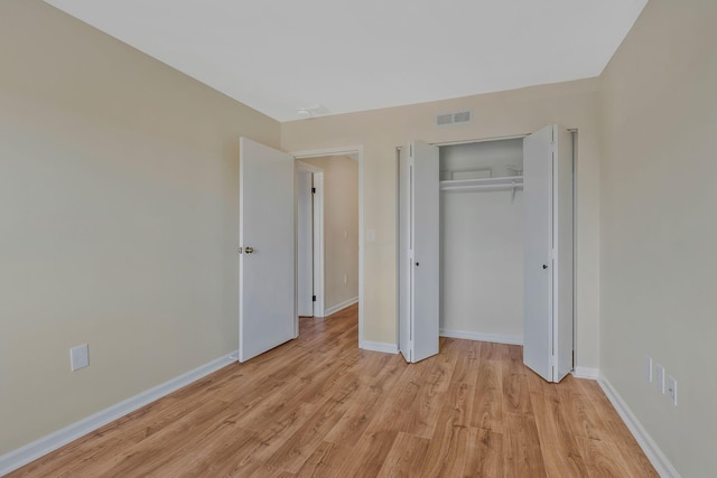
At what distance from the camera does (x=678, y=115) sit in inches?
59.5

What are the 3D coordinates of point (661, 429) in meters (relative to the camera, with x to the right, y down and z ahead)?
(1.46, 0.92, 1.64)

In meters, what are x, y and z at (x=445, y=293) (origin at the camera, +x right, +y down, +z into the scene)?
(0.98, 0.62, 3.87)

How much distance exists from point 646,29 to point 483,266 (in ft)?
7.74

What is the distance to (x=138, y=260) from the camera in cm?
231

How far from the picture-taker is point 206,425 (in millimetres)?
2086

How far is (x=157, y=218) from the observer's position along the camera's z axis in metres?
2.44

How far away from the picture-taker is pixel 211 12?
192 cm

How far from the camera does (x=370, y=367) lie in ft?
9.80

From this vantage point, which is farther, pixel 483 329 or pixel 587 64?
pixel 483 329

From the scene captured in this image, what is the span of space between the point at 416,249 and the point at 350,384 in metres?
1.27

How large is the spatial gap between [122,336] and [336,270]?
3.06 meters

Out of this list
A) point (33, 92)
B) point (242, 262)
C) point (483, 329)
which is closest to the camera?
point (33, 92)

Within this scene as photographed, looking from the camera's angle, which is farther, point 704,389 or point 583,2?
point 583,2

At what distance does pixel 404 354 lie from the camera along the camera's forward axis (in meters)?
3.21

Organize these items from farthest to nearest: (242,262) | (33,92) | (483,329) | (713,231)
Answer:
(483,329), (242,262), (33,92), (713,231)

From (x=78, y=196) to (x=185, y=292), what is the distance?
3.27ft

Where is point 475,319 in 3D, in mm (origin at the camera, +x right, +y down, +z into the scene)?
(1288, 887, 3756)

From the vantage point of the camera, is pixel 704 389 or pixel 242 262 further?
pixel 242 262

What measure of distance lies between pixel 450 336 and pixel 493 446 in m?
2.01

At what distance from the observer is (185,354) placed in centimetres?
267

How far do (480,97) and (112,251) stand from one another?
3.09m

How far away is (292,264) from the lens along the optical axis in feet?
12.3
